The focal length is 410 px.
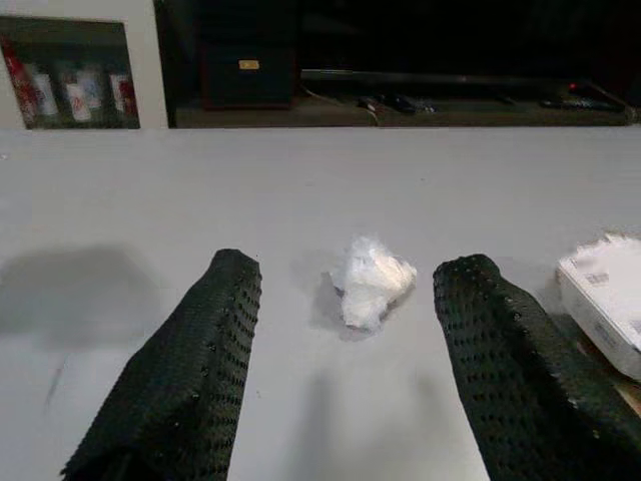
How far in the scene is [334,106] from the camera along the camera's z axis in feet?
3.644

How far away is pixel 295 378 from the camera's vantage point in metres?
0.225

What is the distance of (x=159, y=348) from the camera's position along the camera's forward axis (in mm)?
65

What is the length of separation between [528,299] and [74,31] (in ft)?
3.552

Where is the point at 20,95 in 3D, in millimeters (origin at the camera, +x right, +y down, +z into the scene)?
(-663, -308, 896)

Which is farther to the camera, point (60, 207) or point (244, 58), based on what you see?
point (244, 58)

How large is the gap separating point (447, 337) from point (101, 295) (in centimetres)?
24.9

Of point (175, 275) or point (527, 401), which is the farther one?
point (175, 275)

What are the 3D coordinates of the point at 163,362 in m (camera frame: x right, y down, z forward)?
(-0.024, 0.019, 0.062)

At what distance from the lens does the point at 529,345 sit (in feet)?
0.213

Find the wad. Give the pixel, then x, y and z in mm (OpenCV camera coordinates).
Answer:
(368, 281), at (29, 28, 254)

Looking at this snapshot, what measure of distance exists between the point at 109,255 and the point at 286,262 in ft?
0.447

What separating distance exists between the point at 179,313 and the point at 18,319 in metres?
0.240

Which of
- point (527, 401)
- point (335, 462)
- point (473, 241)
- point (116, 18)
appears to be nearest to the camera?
point (527, 401)

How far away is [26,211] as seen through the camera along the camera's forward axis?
360 millimetres

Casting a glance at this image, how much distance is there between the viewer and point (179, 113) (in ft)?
3.278

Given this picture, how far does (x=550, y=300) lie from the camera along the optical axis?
0.998 feet

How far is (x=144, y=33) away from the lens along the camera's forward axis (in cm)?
88.1
